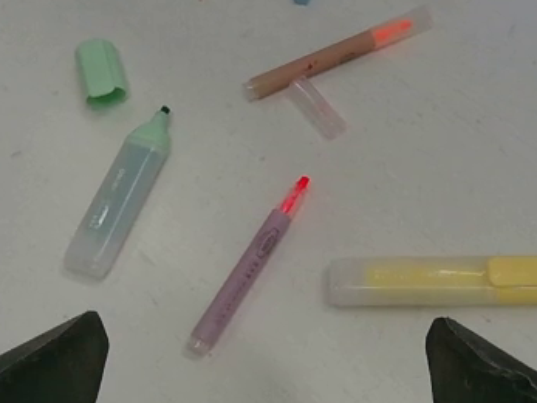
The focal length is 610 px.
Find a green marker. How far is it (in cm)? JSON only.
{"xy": [126, 186], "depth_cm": 31.3}
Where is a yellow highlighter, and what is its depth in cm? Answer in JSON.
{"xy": [449, 279], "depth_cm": 28.4}
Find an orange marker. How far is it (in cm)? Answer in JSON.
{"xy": [410, 24], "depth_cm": 35.5}
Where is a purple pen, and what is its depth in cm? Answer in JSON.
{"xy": [274, 228], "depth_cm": 30.4}
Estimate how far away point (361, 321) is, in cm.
29.1
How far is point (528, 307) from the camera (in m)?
0.29
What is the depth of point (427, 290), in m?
0.28
